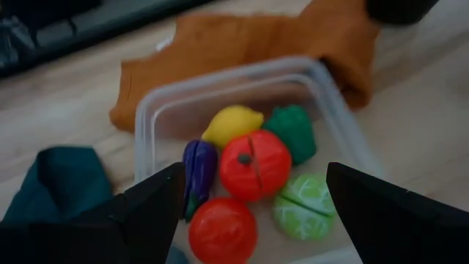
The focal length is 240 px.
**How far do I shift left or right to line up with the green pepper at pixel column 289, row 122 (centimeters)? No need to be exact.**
4 cm to the right

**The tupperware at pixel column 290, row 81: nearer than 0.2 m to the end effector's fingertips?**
yes

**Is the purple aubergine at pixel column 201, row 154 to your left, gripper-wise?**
yes

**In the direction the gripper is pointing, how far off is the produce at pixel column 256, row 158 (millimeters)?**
68 mm

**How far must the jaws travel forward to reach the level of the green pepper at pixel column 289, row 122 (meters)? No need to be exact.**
0.11 m

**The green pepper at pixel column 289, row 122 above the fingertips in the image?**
yes

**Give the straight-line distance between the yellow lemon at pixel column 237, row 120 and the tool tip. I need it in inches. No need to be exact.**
5 in

